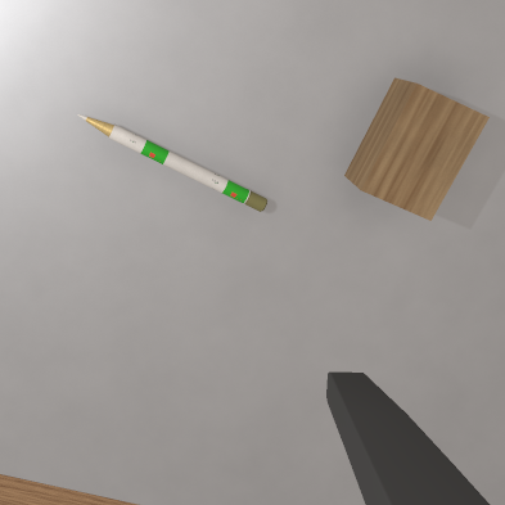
1. Could you work out how far sideways the hand has to go to line up with the pen, in centimetres? Round it. Tell me briefly.
1 centimeter right or so.
2. Before grasping the block, what lateral and vertical alignment move is needed, in centimetres? Round it. Tell me briefly.
You'd go 16 centimeters right and 1 centimeter up.
3. Which one's nearer to the gripper jaws — the spot at column 139, row 463 or the spot at column 194, row 80? Tell me briefly.
The spot at column 194, row 80 sits closer.
4. Side of the spot at column 293, row 383 with respect to the end effector: left or right? Tell me briefly.
From what I can see, right.
5. How far must the end effector move forward until its tips are level with the block, in centimetres? Round it. Tell me briefly.
That'd be 26 centimeters.
